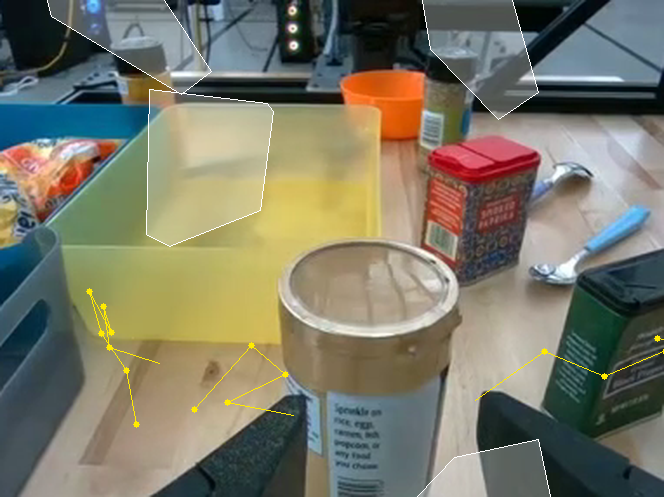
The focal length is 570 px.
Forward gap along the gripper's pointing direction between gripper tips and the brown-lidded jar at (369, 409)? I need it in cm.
6.2 cm
